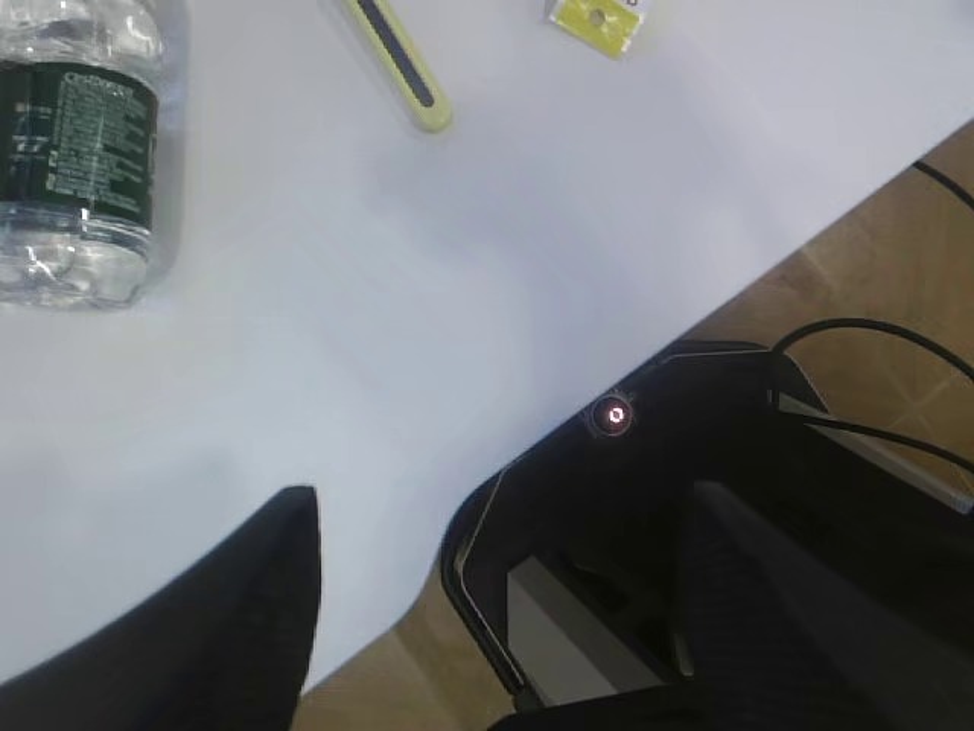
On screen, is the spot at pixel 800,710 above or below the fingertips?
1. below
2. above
1. below

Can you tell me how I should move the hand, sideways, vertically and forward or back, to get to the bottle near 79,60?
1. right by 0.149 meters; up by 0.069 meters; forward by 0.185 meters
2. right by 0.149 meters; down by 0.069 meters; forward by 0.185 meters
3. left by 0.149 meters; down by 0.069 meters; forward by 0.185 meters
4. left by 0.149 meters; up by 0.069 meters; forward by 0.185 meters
4. left by 0.149 meters; up by 0.069 meters; forward by 0.185 meters

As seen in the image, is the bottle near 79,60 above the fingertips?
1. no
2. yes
2. yes

